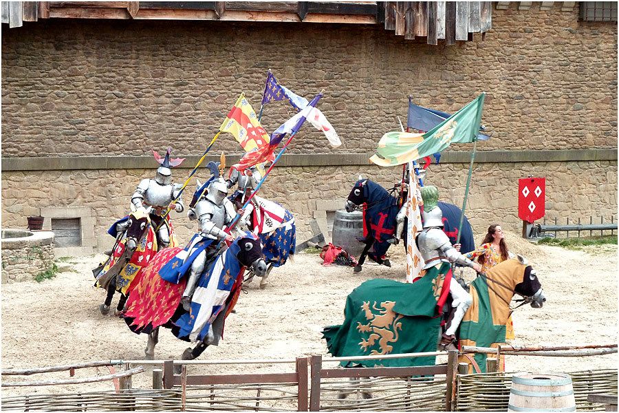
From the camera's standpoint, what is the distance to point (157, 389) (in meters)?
11.0

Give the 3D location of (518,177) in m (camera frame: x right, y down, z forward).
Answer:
(3.81, -0.52, 32.34)

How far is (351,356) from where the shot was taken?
1233 centimetres

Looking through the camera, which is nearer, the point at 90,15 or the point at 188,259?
the point at 188,259

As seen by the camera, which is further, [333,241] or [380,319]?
[333,241]

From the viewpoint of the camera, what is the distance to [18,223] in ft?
92.3

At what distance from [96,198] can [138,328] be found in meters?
13.4

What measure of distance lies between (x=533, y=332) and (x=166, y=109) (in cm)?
1187

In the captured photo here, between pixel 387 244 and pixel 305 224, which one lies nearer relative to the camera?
pixel 387 244

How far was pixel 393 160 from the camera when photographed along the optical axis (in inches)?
585

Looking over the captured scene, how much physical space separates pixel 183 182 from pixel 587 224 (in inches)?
308

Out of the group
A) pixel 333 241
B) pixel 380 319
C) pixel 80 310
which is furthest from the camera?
pixel 333 241

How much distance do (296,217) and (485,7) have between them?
4.89m

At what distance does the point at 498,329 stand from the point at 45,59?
1610cm

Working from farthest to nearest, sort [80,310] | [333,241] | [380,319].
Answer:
[333,241] > [80,310] > [380,319]

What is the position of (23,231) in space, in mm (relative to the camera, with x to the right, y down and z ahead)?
(-4101, 359, 25469)

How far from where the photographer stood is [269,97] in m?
21.2

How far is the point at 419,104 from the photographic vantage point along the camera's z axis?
102 ft

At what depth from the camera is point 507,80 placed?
31.8 m

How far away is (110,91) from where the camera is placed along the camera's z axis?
28.7m

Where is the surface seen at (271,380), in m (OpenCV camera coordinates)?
(-0.24, 1.09, 11.12)

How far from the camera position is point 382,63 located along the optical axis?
101 ft

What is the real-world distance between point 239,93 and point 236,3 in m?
1.75
